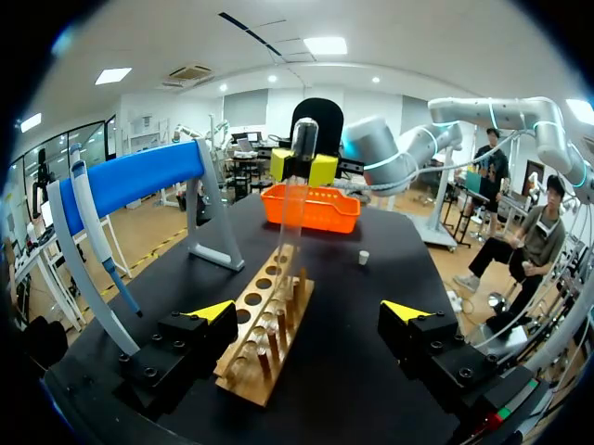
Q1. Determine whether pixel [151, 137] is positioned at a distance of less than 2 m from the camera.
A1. no

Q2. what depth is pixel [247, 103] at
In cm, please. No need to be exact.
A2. 479 cm

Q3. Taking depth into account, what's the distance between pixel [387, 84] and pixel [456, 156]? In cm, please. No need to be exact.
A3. 277 cm

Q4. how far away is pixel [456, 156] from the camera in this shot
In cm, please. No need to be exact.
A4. 408 cm

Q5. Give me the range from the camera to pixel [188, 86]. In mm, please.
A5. 3123 mm

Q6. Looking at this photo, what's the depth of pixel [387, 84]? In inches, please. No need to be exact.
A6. 131 in

